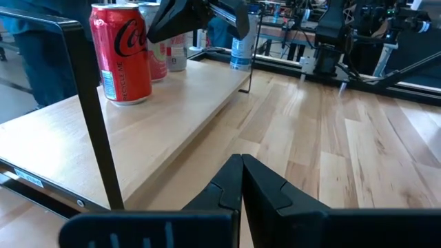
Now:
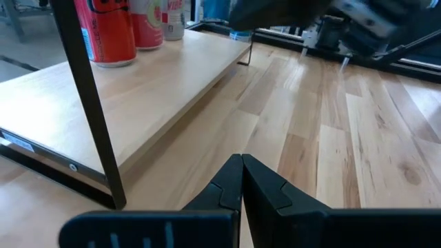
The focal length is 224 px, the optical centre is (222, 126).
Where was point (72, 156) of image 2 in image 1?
[79, 191]
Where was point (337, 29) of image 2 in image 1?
[333, 56]
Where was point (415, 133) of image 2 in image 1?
[415, 159]
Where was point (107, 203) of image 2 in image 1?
hidden
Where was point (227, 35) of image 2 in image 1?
[228, 63]
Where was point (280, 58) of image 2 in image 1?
[279, 84]
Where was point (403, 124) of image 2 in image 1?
[403, 149]
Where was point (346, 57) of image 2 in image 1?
[343, 82]
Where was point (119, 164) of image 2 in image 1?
[125, 199]
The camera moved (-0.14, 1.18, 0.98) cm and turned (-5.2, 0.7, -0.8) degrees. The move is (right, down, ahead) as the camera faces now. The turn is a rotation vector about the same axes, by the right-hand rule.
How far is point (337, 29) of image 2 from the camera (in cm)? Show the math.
Same point in image 1: (333, 56)
Lens distortion: small
With the camera's turn undone = (333, 56) rotated by (5.2, -0.7, 0.8) degrees = (334, 35)
Shift in y = 35 - 29 = 6 px, too small to triangulate
Depth ≈ 57.0 cm
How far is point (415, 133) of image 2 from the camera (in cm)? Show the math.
Same point in image 1: (415, 159)
Lens distortion: small
With the camera's turn undone = (415, 159) rotated by (5.2, -0.7, 0.8) degrees = (408, 141)
Shift in y = 141 - 133 = 8 px, too small to triangulate
Depth ≈ 34.6 cm
